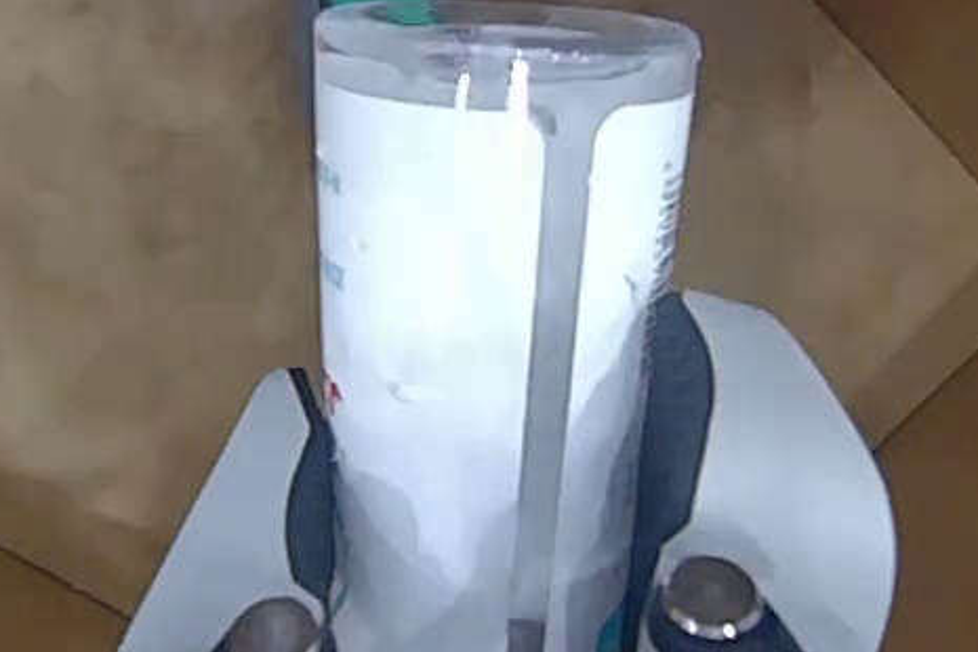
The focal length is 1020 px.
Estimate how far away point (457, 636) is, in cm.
11.1
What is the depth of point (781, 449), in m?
0.100
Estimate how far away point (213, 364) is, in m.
0.228
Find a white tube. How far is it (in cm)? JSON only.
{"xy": [503, 158], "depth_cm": 9.1}
